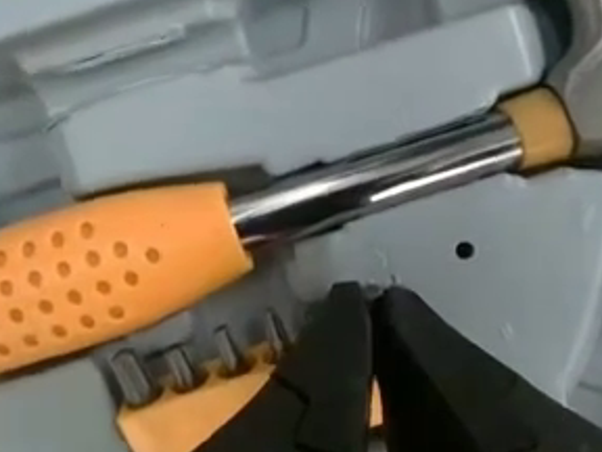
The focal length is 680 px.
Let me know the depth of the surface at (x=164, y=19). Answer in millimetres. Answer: Close to 119 millimetres.
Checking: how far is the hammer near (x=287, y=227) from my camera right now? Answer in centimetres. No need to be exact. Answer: Roughly 12 centimetres.
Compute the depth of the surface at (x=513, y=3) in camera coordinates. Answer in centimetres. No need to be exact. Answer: The depth is 12 centimetres.
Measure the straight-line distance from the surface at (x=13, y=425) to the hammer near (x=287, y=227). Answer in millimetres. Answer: Somewhere around 63 millimetres.
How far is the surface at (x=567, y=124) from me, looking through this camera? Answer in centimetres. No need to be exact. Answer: Close to 12 centimetres.
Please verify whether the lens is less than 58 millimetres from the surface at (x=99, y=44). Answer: No
